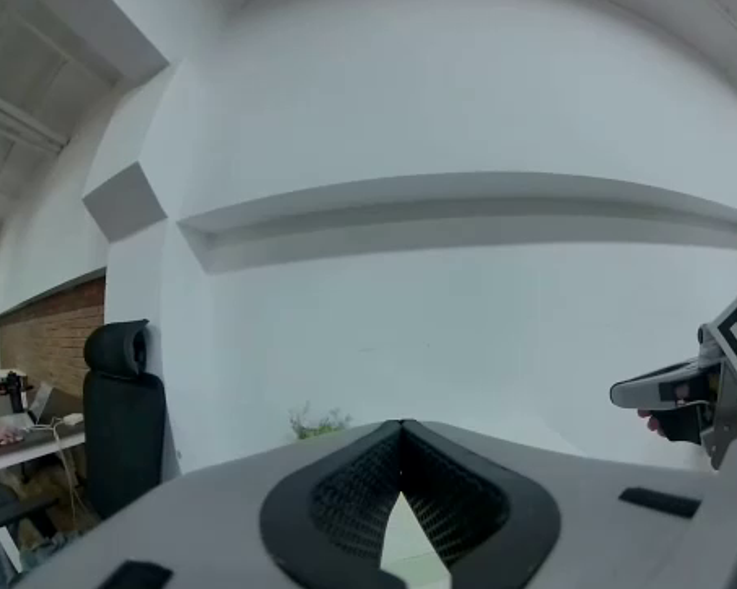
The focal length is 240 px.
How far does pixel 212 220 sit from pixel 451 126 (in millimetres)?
772

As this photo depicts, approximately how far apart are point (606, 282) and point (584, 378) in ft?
1.07

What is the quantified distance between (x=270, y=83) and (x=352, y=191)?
55.3 centimetres

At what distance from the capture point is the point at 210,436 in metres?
0.70

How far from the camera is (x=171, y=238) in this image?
677mm

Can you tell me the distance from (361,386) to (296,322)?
0.903 ft

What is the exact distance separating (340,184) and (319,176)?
6.3 centimetres

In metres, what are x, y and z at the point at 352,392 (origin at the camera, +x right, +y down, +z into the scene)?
(-0.051, 0.289, 0.694)

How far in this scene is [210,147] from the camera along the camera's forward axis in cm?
69.2

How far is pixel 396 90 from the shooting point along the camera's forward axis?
0.60 m

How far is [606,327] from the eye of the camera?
57.8 cm

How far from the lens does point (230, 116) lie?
0.70 metres

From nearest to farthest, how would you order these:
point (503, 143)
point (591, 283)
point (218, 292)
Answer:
point (503, 143), point (591, 283), point (218, 292)

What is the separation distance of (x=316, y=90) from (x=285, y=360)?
2.810ft

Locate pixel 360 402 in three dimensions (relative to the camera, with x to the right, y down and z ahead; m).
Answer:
(-0.028, 0.318, 0.686)

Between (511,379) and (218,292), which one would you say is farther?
(218,292)

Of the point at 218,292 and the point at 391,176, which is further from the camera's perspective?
the point at 218,292

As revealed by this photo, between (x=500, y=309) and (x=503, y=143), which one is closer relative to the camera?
(x=503, y=143)

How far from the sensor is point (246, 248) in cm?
80.8

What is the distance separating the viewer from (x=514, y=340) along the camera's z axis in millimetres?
632

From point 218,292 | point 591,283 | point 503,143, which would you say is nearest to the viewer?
point 503,143

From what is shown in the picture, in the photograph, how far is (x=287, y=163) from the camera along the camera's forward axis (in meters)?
0.63

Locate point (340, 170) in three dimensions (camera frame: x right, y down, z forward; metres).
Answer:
(-0.076, -0.321, 0.596)
